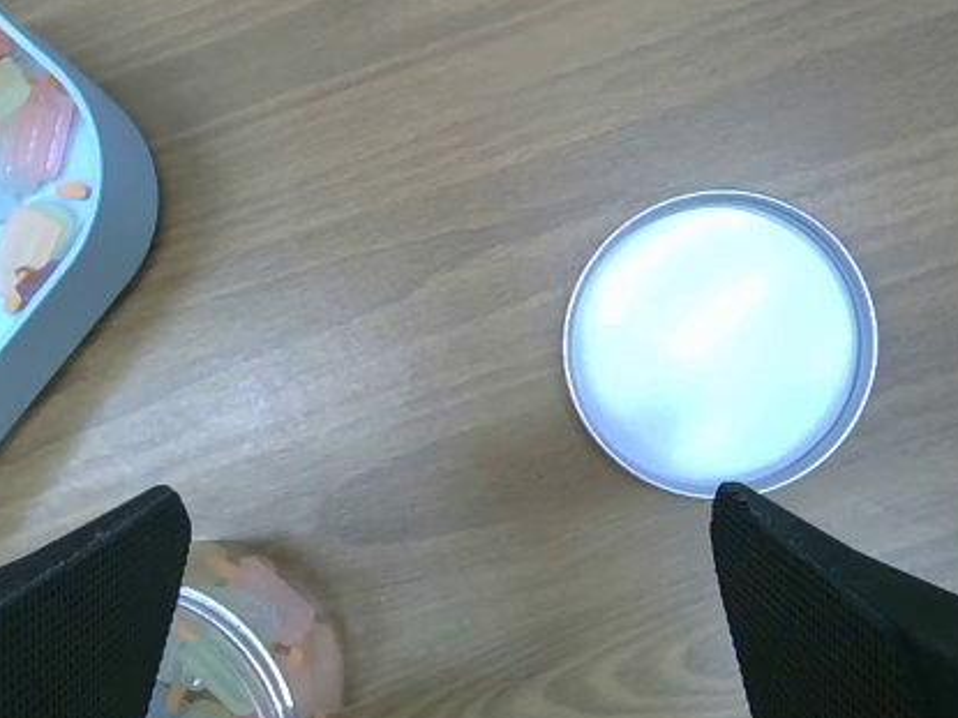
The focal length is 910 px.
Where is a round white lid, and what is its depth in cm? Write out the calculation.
Location: (721, 342)
Opposite edges: (564, 343), (878, 343)
Apparent size = 878 - 564 = 314 px
True size ≈ 8.7 cm
Distance from the camera = focal length × true size / apparent size = 910 × 8.7 / 314 = 25.2 cm
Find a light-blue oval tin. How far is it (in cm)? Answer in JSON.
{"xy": [107, 222], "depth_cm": 24.5}
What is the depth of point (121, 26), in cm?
28.2
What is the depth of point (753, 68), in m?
0.26
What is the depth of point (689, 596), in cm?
26.5
